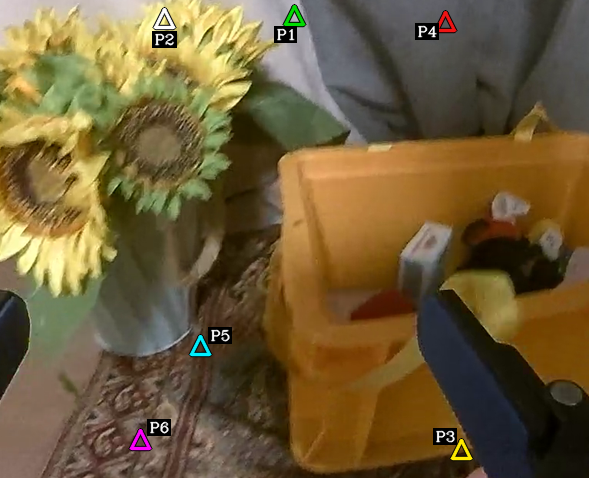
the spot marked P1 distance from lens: 428 millimetres
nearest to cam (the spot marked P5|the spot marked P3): the spot marked P3
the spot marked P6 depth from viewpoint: 308 millimetres
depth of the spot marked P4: 358 millimetres
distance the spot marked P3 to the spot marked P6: 221 millimetres
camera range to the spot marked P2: 272 millimetres
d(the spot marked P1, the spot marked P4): 153 millimetres
